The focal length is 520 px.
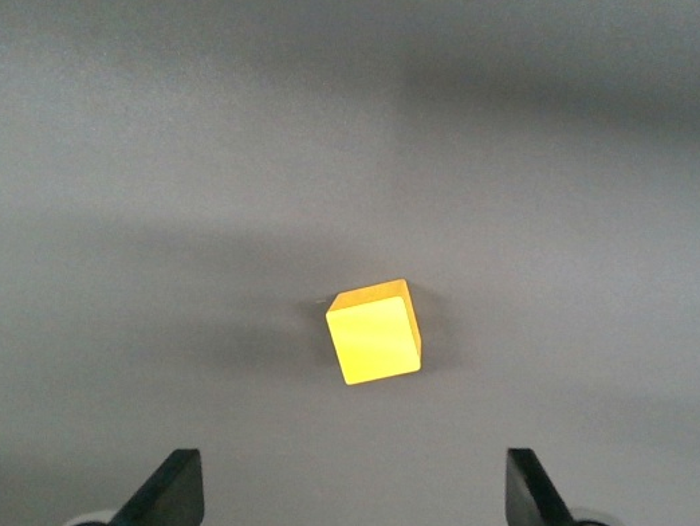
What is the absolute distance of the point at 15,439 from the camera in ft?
1.379

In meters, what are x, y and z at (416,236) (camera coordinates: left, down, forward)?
(-0.046, -0.018, 0.356)

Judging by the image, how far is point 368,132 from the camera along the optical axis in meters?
0.348

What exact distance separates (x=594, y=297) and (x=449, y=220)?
113 mm

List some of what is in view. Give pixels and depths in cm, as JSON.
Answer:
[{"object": "yellow cube", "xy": [374, 334], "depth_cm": 31.5}]

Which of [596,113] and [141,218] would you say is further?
[141,218]

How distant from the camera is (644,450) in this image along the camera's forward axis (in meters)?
0.361

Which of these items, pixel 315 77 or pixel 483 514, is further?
pixel 483 514

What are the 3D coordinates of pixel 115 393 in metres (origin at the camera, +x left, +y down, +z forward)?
(0.179, 0.101, 0.403)

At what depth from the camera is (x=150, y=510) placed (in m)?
0.119

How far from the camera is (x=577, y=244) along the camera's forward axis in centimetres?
34.4

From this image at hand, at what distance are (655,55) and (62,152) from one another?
0.401 m

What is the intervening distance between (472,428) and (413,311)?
9.9 cm

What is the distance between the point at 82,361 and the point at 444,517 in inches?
11.89

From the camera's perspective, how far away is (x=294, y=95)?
0.350 m

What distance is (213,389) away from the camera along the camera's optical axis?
393mm

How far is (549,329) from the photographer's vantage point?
13.98 inches

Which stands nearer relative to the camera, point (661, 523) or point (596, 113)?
point (596, 113)
